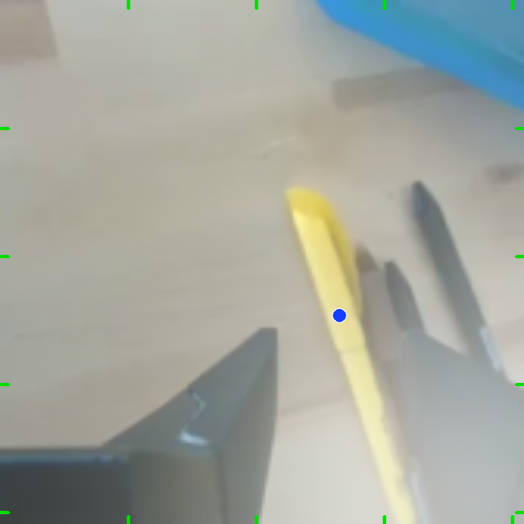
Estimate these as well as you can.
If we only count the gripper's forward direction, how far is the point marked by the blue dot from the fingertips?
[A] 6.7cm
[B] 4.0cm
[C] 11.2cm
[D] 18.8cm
[A] 6.7cm
